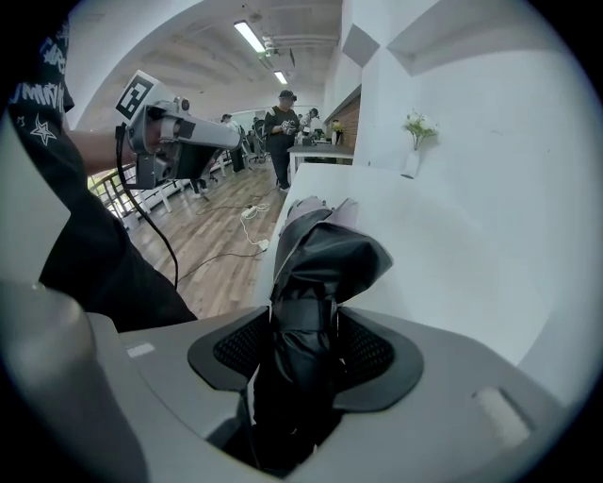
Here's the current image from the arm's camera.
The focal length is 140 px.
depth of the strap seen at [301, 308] approx. 8.8 cm
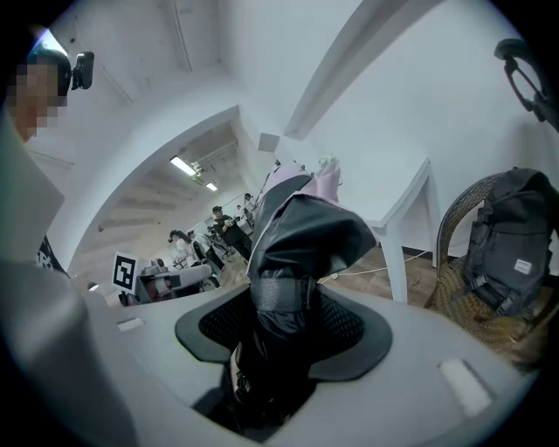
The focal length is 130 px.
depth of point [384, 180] approx. 54.9 cm
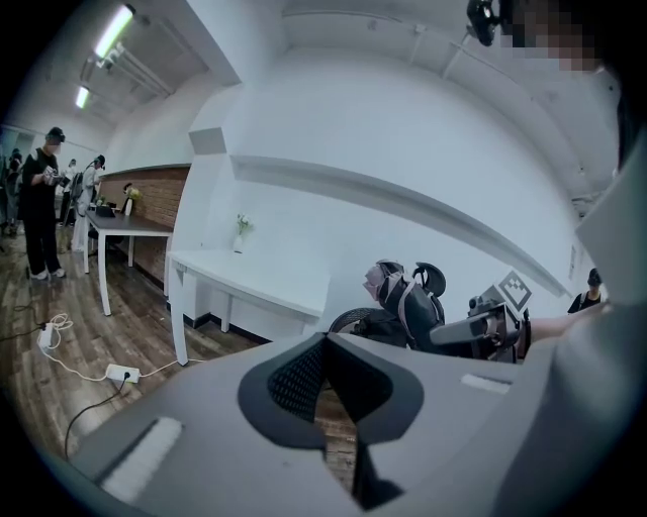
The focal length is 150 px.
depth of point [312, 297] approx. 61.1 cm
